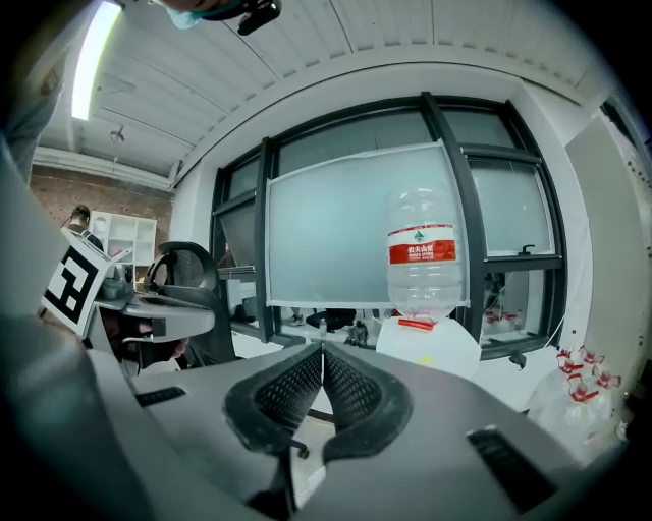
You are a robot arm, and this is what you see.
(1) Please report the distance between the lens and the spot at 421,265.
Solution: Roughly 37.2 cm.
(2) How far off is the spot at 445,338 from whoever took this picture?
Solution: Roughly 34.2 cm.
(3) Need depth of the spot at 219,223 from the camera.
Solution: Roughly 170.1 cm.
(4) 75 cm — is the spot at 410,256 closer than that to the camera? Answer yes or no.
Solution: Yes.
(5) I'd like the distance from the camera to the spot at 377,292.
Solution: Roughly 103.9 cm.
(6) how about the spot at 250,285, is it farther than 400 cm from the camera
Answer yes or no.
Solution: No.
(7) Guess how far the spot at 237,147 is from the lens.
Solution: Roughly 140.7 cm.
